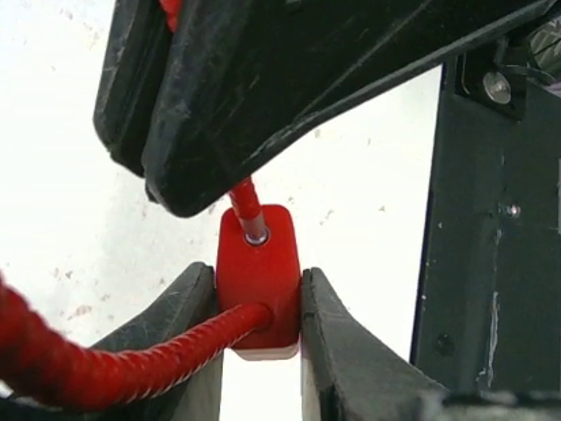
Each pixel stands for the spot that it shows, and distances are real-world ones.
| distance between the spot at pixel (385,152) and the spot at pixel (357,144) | 23 mm |
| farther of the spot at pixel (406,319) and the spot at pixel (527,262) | The spot at pixel (527,262) |
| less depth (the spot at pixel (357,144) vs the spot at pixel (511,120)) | The spot at pixel (357,144) |
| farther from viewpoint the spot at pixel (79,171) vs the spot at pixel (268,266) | The spot at pixel (79,171) |
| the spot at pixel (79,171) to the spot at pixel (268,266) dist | 230 mm |
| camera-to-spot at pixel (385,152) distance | 428 mm |
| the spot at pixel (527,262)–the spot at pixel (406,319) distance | 129 mm |
